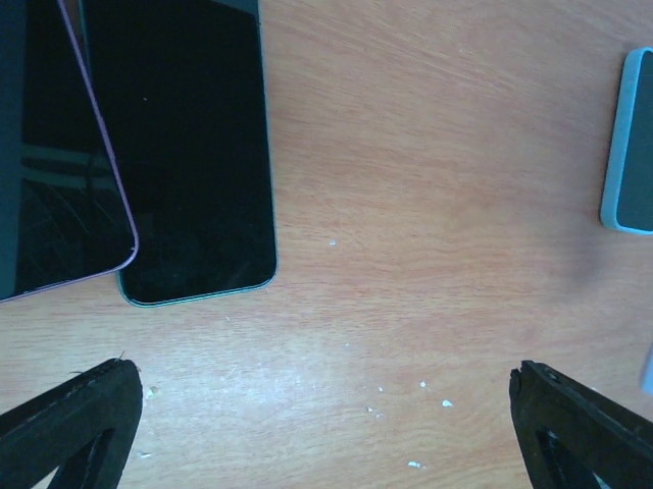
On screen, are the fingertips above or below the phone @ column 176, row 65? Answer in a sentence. The fingertips appear below the phone @ column 176, row 65 in the picture.
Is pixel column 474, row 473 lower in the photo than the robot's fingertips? Yes.
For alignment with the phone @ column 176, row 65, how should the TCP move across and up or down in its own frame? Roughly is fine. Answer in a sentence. Aligning the claw with the phone @ column 176, row 65 in the end effector's frame takes 6 cm to the left and 7 cm up.
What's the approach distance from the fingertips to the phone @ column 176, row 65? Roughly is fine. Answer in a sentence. The remaining forward travel before the fingers are even with the phone @ column 176, row 65 is 11 cm.
